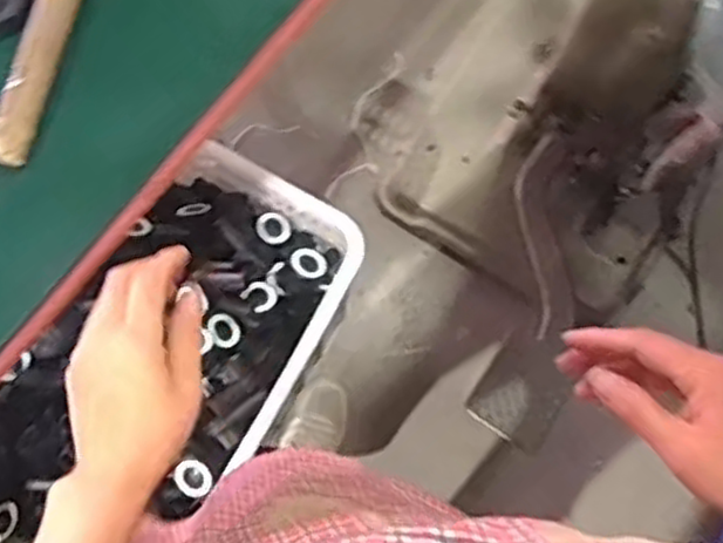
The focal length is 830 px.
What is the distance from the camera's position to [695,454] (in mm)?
466

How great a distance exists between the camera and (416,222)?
144.2 centimetres

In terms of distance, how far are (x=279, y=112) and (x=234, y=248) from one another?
0.534 meters

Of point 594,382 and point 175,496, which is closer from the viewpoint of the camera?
point 594,382

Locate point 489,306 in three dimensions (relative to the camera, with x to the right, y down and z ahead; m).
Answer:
(0.208, 0.051, 1.431)

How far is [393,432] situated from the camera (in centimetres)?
145.8

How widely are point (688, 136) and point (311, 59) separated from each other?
0.756m

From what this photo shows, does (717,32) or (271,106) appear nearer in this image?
(717,32)

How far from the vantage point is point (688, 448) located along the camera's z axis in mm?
468

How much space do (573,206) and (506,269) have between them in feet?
0.485

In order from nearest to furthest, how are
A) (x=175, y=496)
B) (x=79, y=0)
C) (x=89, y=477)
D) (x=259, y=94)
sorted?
(x=89, y=477), (x=79, y=0), (x=175, y=496), (x=259, y=94)

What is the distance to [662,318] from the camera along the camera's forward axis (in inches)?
57.30

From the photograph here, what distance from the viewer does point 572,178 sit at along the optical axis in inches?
54.73

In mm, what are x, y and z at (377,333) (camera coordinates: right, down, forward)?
(24, 99, 1453)

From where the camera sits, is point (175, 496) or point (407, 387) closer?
point (175, 496)

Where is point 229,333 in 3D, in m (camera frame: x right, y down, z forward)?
(-0.183, 0.080, 1.142)

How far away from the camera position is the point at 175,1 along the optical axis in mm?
639

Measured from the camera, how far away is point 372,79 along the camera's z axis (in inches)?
64.33

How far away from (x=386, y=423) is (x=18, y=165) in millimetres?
971

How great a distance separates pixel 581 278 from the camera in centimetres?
136.6

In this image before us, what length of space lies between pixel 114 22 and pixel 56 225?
0.165m

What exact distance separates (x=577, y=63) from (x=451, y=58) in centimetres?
37.0

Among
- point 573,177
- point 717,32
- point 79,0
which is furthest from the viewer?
point 573,177
